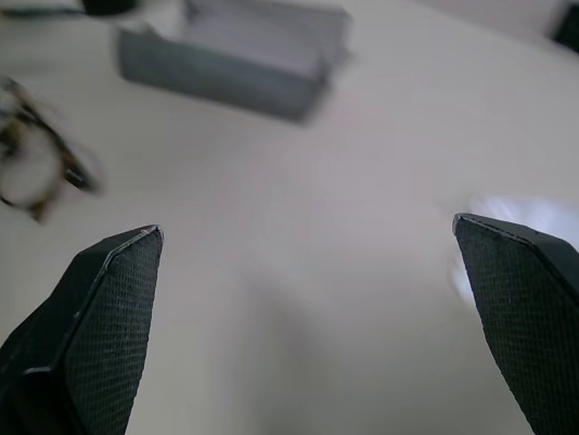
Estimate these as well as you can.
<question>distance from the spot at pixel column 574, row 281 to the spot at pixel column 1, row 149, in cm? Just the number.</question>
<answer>29.6</answer>
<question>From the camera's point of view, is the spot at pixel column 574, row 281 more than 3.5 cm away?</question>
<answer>Yes</answer>
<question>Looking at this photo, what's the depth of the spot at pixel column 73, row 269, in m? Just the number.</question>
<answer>0.069</answer>
